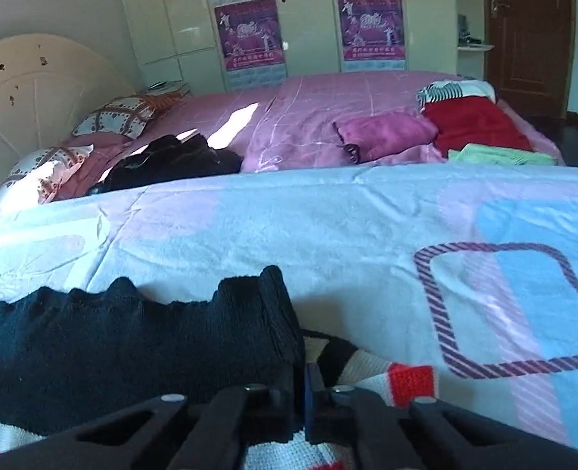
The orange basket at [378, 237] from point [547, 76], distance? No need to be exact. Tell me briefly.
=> This image doesn't seem to have an orange basket in it.
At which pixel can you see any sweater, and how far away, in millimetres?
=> [104, 343], 192 millimeters
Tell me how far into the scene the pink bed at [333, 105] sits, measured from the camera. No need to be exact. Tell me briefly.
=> I'd say 1285 millimeters.
